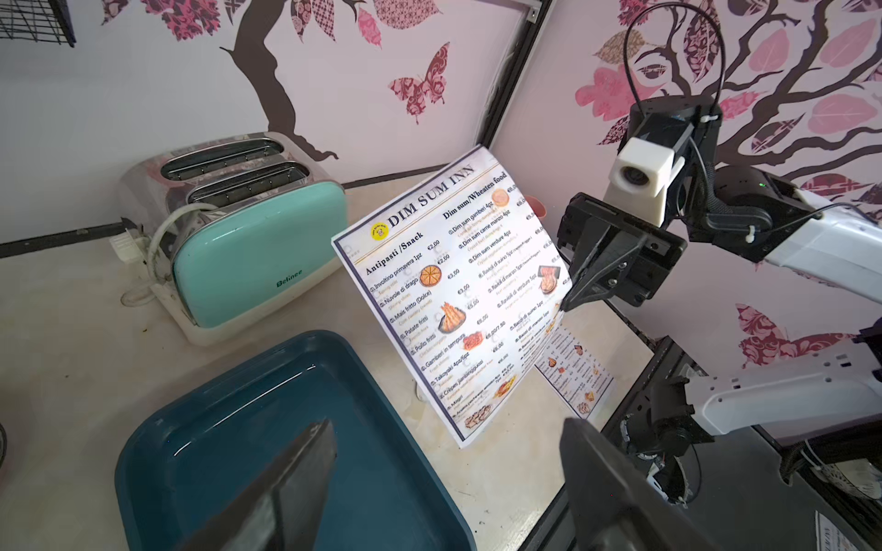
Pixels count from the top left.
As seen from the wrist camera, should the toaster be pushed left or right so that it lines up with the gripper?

right

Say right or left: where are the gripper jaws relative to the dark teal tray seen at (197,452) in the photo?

right

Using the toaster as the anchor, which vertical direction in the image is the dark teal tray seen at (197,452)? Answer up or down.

down

